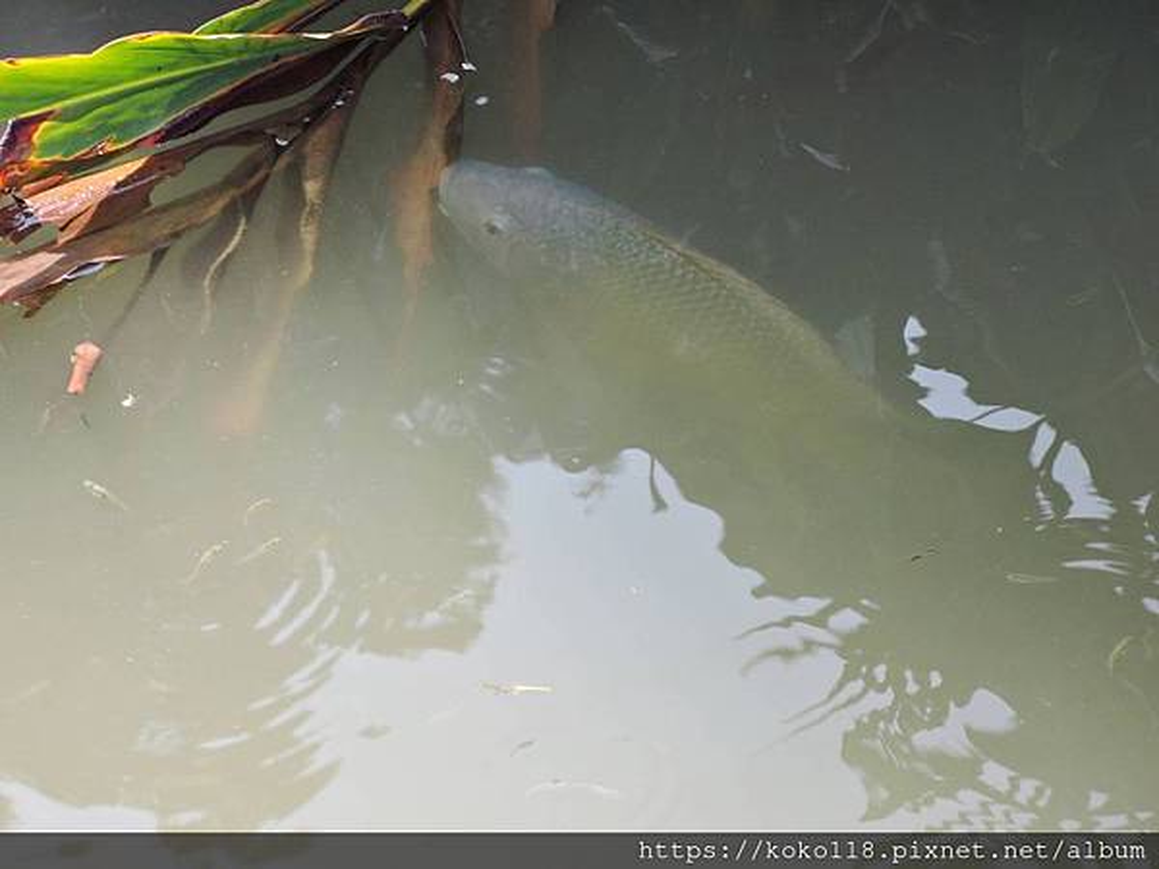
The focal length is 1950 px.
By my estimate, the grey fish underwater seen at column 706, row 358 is 143 centimeters from the camera.
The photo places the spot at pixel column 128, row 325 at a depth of 146 centimeters.
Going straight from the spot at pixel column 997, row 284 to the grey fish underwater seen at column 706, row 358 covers 23 centimeters.
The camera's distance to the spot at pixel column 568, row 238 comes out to 155 centimeters.
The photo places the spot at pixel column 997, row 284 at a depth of 148 centimeters.
